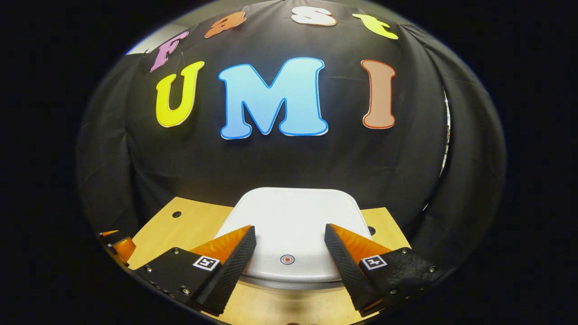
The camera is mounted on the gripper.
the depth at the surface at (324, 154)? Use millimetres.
455 mm

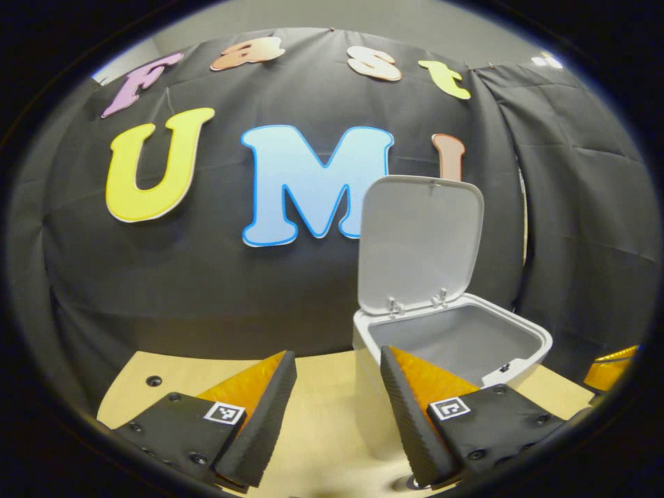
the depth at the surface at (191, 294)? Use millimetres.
445 mm

